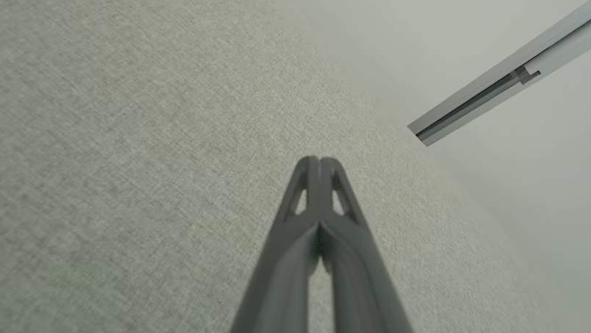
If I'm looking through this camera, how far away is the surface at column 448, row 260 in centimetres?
29.3 cm
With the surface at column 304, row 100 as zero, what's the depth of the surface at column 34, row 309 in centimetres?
-16.2 cm
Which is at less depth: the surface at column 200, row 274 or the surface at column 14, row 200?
The surface at column 14, row 200
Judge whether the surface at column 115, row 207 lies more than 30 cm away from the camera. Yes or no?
No
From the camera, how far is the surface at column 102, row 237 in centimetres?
14.2 cm
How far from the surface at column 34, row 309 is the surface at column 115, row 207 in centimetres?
4.3 cm
